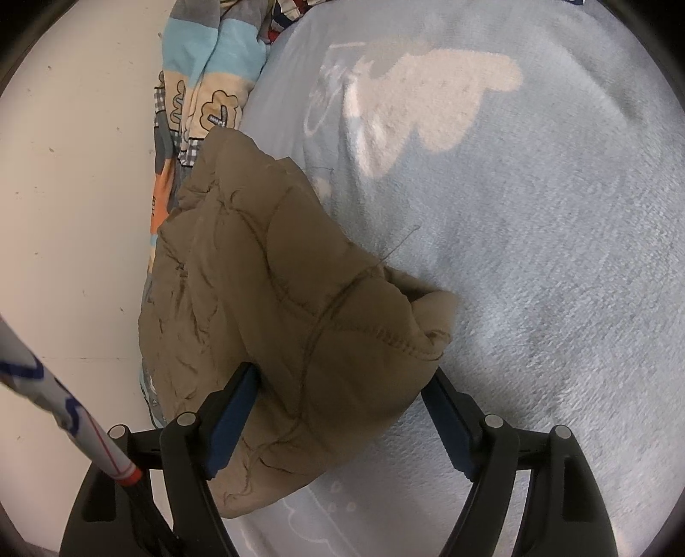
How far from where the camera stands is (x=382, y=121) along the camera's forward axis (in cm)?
14.2

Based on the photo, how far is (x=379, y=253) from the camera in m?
0.15

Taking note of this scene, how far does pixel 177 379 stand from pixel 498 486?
0.26m

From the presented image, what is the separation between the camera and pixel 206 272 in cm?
15.5

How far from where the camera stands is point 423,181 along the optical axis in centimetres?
12.3

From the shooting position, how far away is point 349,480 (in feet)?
0.55

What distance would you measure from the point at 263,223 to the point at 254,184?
0.104 feet

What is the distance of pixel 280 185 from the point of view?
0.12 meters

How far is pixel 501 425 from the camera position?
0.06 meters

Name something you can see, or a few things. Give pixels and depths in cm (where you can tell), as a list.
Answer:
- cloud-print sheet [534, 256]: 8.1 cm
- jacket [278, 300]: 10.7 cm
- quilt [205, 86]

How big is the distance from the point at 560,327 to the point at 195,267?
0.21 m

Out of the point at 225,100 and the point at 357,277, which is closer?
the point at 357,277

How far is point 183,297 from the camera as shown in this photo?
21.0 centimetres

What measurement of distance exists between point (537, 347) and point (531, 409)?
0.03m

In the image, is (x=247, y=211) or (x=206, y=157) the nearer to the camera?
(x=247, y=211)

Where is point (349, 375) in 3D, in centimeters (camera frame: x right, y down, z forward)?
(0.4, 2.8, 9.2)

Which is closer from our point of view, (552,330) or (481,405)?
(552,330)

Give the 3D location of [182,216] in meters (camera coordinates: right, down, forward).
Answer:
(-0.160, -0.083, 0.228)
